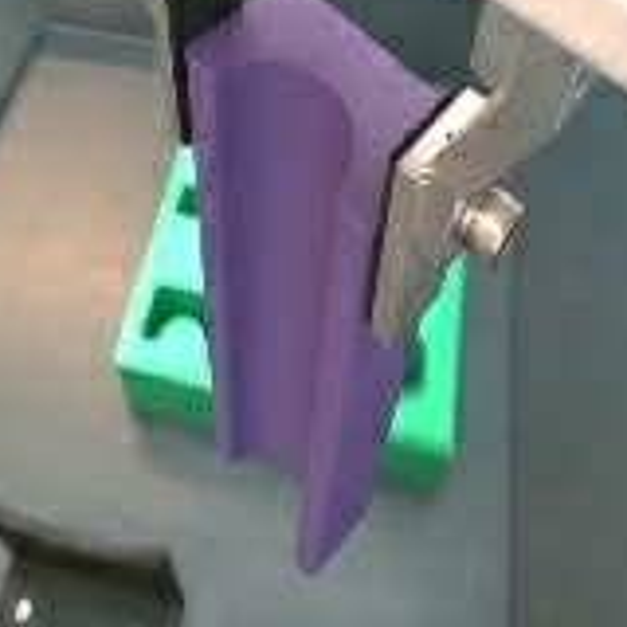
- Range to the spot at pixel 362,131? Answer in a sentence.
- The depth of the spot at pixel 362,131 is 13.0 cm.
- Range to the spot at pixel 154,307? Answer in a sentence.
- The depth of the spot at pixel 154,307 is 44.3 cm.
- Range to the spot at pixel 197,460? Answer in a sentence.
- The depth of the spot at pixel 197,460 is 43.6 cm.
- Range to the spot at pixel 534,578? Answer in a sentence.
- The depth of the spot at pixel 534,578 is 39.4 cm.
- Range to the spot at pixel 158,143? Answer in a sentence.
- The depth of the spot at pixel 158,143 is 57.1 cm.
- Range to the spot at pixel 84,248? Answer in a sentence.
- The depth of the spot at pixel 84,248 is 51.4 cm.
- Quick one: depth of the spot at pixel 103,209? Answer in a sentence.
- The image puts the spot at pixel 103,209 at a depth of 53.2 cm.
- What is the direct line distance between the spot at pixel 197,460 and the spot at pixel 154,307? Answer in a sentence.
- A string stretched from the spot at pixel 197,460 to the spot at pixel 154,307 would measure 9.0 cm.
